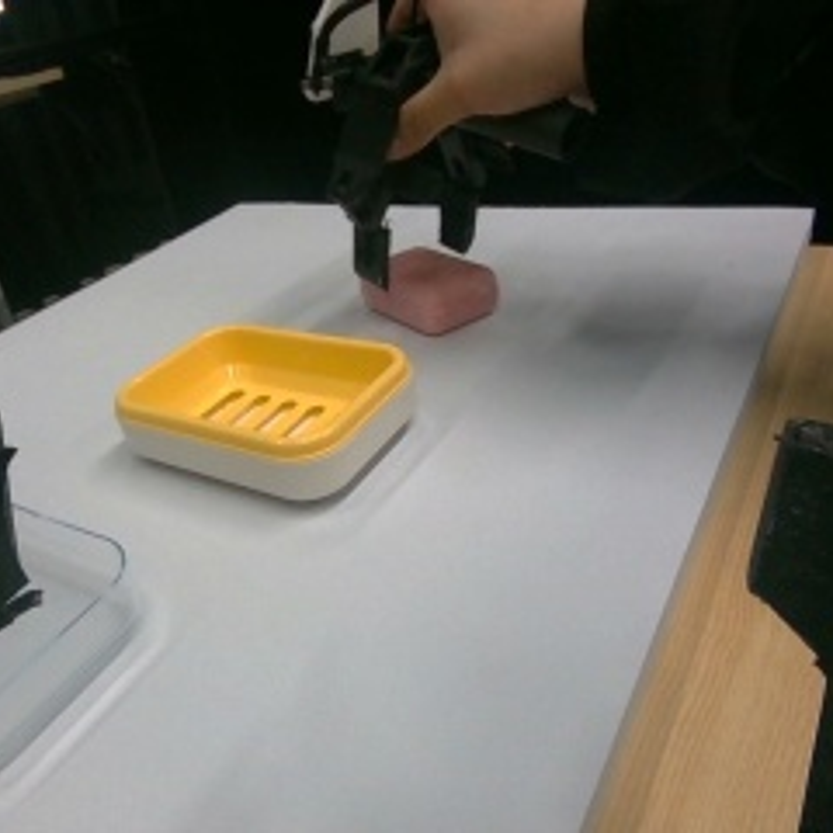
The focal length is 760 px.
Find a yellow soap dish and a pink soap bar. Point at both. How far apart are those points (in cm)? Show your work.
Yellow soap dish: pixel (268, 407), depth: about 38.9 cm
Pink soap bar: pixel (439, 296), depth: about 43.2 cm
Offset in the image plane: about 11.4 cm
Depth offset = 43.2 - 38.9 = 4.3 cm
Straight-line distance = sqrt(offset in the image plane^2 + depth offset^2) = sqrt(11.4^2 + 4.3^2) = 12.2 cm
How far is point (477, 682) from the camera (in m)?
0.236
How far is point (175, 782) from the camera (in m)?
0.225
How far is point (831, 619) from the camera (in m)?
0.078
